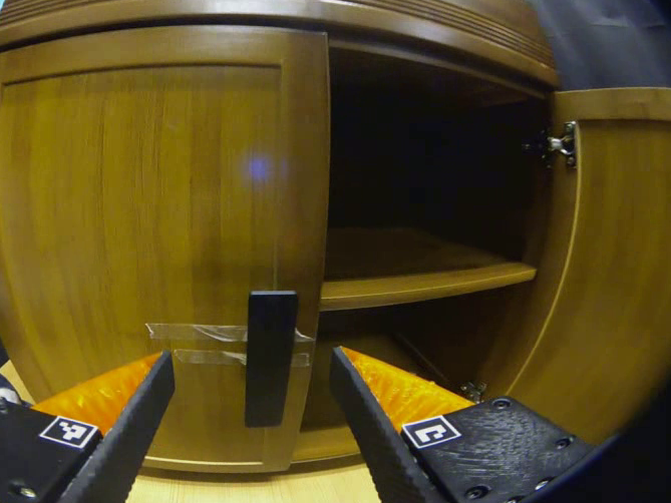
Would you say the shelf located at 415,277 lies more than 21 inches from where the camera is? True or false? False.
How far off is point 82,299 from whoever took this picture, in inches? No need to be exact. 7 inches.
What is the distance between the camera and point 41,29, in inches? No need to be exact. 4 inches.
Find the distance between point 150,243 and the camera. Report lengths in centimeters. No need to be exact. 19 centimeters.
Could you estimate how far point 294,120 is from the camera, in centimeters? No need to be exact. 19 centimeters.
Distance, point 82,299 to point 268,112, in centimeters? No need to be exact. 20 centimeters.
